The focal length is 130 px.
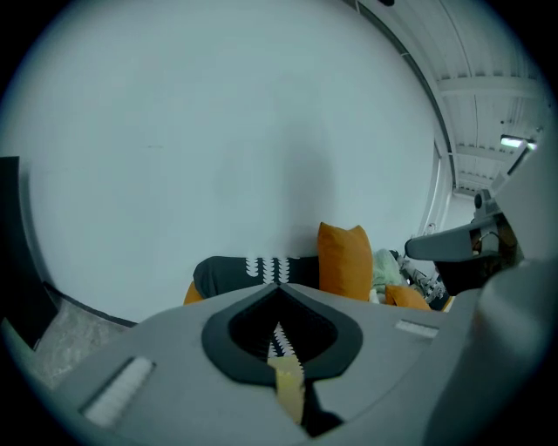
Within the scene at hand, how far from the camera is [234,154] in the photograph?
0.393 meters

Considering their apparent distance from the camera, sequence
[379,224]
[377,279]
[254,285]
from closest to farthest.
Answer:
1. [254,285]
2. [377,279]
3. [379,224]

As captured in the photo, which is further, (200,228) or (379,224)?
(379,224)

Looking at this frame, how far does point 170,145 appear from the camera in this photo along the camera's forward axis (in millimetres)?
313

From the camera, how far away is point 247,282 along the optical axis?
1.471 feet

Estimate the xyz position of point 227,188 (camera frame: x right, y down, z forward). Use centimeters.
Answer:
(-16.9, -10.3, 41.6)

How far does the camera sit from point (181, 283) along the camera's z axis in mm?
439

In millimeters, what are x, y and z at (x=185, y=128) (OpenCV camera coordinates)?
(-294, -288, 313)

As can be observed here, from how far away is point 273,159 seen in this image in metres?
0.441

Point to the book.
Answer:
(288, 388)

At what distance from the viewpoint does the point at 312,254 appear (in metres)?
0.619

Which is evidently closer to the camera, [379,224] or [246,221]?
[246,221]

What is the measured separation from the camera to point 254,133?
1.288 feet

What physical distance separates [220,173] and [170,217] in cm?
22.7

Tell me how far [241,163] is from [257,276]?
0.409m

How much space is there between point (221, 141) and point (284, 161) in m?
0.229

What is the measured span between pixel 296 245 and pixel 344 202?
1.047 ft

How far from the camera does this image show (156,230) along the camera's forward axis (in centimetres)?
36.3
